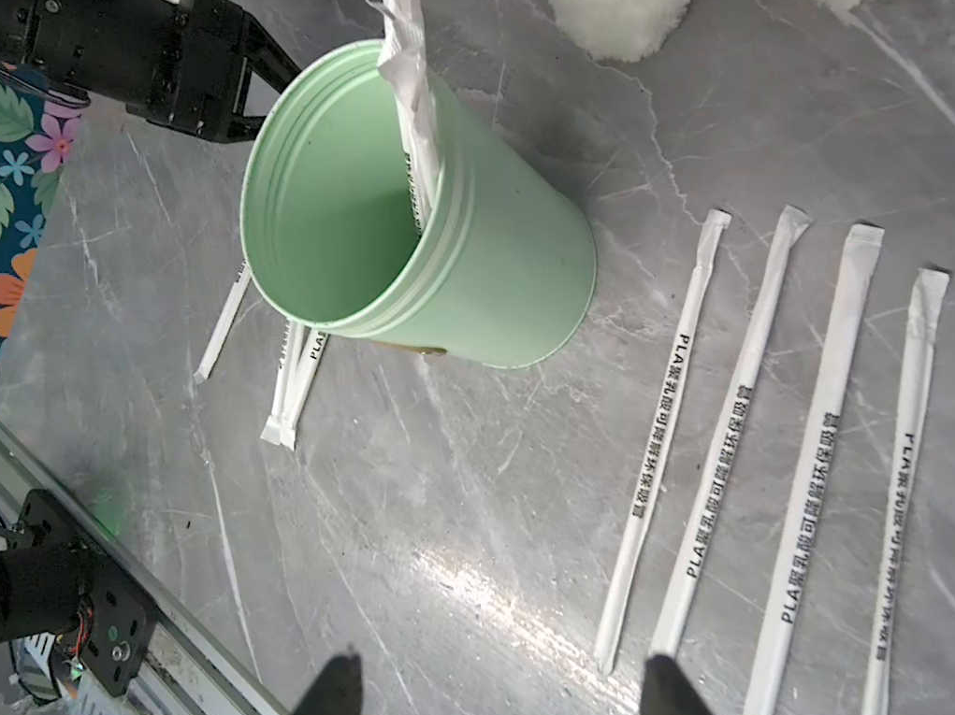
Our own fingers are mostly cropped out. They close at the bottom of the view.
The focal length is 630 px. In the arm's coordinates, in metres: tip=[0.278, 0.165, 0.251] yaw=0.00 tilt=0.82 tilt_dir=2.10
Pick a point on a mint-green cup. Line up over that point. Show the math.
Mint-green cup: pixel (484, 287)
Spot straight below the gripper: (720, 552)
Gap right in the image ≈ -0.068 m
Gap up in the image ≈ 0.103 m
Image right, in the arm's axes = (cos(yaw), sin(yaw)) = (cos(0.00), sin(0.00)) = (1.000, 0.000)
Image up, in the arm's axes = (-sin(yaw), cos(yaw)) = (0.000, 1.000)
Move = gap right × image right + gap up × image up = -0.068 × (1.000, 0.000) + 0.103 × (0.000, 1.000) = (-0.068, 0.103) m
Goal = tip + move = (0.278, 0.165) + (-0.068, 0.103) = (0.210, 0.268) m
Distance to move = √((-0.068)² + 0.103²) = 0.123 m
Lined up before the move (within 0.02 m)? 0.123 ≥ 0.02, so no
